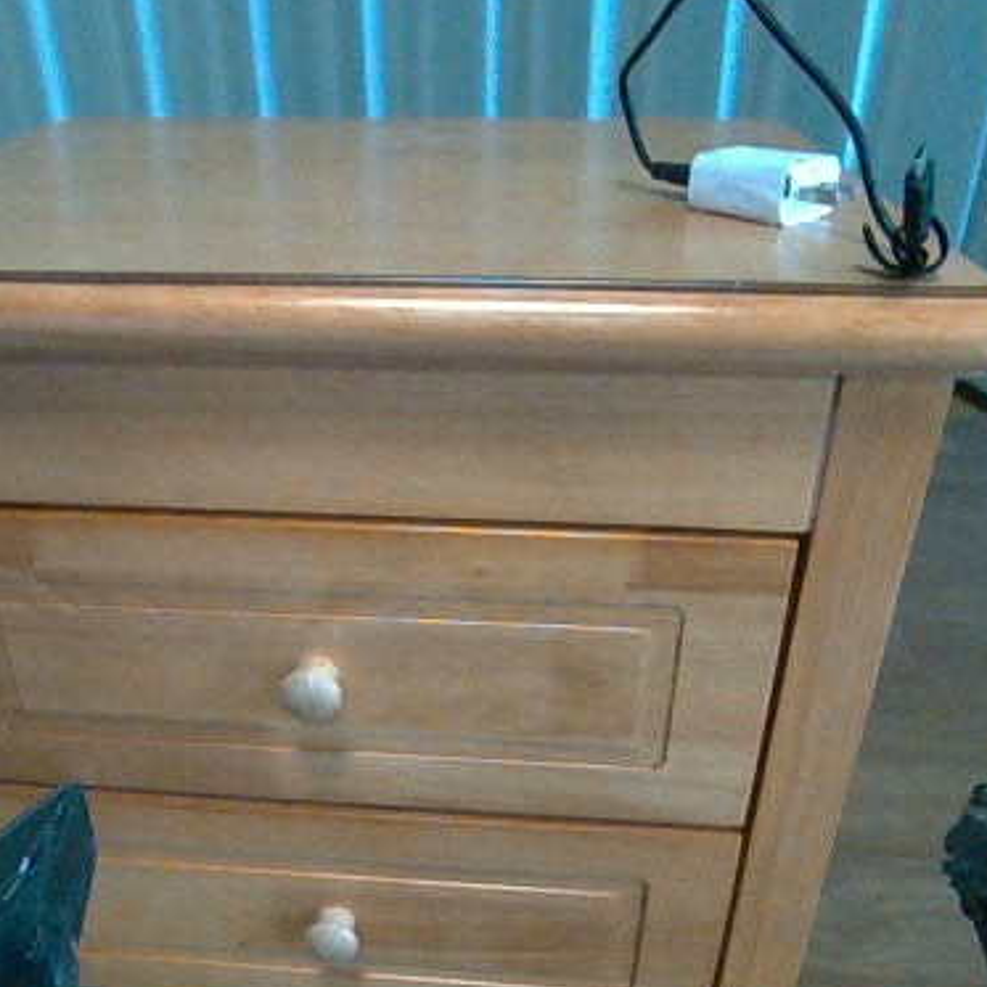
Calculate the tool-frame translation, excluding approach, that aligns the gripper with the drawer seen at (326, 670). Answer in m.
Left by 0.047 m, down by 0.178 m.

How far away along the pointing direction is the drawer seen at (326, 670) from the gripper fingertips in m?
0.275 m.

